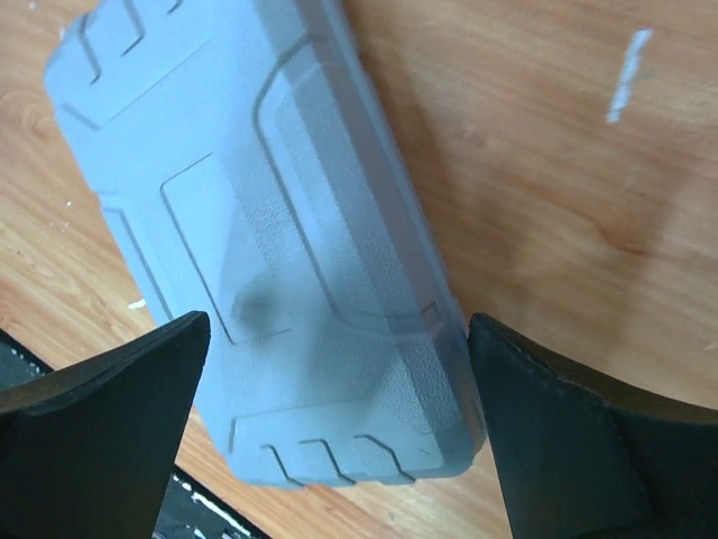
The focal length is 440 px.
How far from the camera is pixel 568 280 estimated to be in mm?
154

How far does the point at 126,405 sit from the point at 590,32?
0.536 feet

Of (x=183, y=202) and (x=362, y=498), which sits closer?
(x=183, y=202)

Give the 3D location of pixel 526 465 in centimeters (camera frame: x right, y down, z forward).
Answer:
(4.0, 4.7, 10.2)

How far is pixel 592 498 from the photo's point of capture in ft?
0.24

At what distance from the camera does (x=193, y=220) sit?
15.4 cm

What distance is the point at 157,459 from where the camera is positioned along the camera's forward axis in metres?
0.11

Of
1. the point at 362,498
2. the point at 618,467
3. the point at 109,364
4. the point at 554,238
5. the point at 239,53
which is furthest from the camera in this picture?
the point at 362,498

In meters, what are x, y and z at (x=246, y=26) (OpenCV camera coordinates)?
(-0.031, -0.069, 0.124)

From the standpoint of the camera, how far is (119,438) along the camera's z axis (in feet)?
0.31

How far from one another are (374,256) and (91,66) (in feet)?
0.40

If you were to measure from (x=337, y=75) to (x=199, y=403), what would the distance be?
139 millimetres

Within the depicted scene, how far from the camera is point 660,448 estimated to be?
0.190 feet

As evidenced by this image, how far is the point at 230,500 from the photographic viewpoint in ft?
0.90

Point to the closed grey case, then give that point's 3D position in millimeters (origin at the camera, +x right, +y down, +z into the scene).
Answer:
(281, 247), at (-24, -6, 141)

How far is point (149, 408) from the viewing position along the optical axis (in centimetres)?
10.8

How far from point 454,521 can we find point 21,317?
0.32m

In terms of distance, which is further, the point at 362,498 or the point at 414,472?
the point at 362,498
